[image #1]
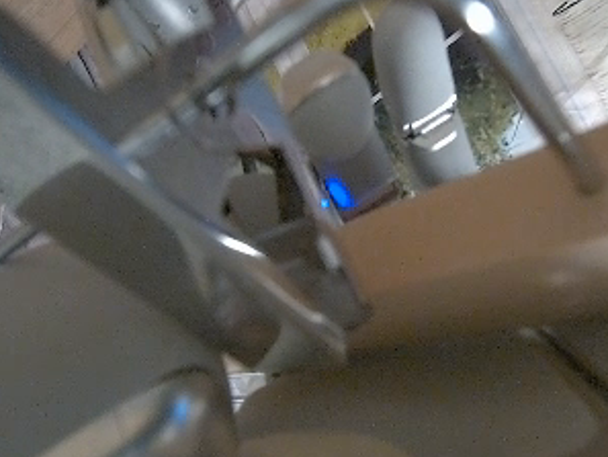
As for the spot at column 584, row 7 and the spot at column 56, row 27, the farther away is the spot at column 56, row 27.
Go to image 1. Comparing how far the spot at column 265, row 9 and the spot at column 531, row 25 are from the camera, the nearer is the spot at column 531, row 25.
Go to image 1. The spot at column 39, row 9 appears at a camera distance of 487 millimetres.
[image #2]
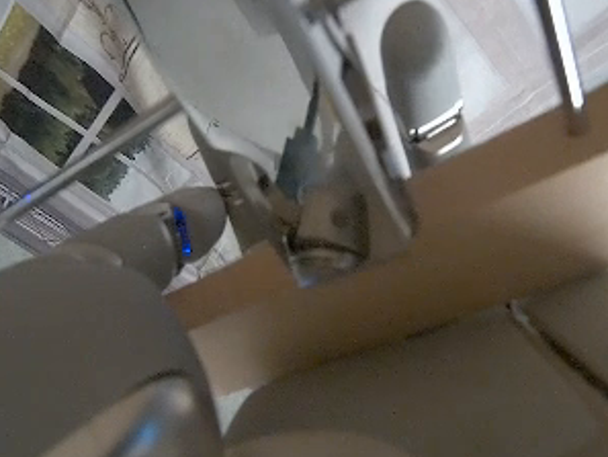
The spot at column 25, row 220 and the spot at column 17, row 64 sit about 254 millimetres from each other.
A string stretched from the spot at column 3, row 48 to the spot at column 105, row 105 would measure 115 millimetres.
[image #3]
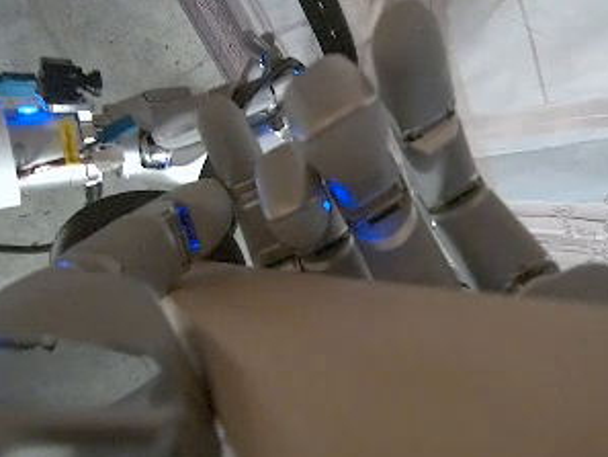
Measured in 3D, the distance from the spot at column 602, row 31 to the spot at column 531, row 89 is 78 millimetres.
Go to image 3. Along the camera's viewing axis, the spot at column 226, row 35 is 812 millimetres out.
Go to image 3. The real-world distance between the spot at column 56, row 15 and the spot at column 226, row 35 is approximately 297 millimetres.
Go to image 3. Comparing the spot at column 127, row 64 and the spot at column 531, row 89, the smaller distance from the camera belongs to the spot at column 531, row 89.
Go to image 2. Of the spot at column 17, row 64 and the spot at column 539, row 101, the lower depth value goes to the spot at column 539, row 101.
